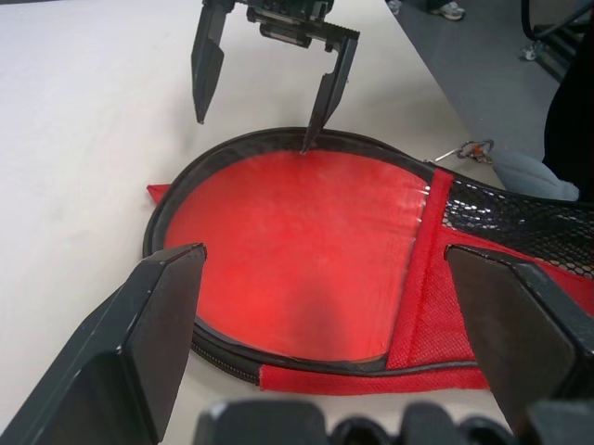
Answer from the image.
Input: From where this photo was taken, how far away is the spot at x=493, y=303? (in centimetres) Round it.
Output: 8 centimetres
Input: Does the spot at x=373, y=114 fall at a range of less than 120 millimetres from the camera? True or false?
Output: false
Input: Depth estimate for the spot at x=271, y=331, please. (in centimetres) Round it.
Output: 17 centimetres
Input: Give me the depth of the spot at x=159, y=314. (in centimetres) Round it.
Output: 7 centimetres
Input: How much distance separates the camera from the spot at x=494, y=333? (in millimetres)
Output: 79 millimetres
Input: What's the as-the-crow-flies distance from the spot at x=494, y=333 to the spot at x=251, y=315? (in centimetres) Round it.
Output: 12 centimetres
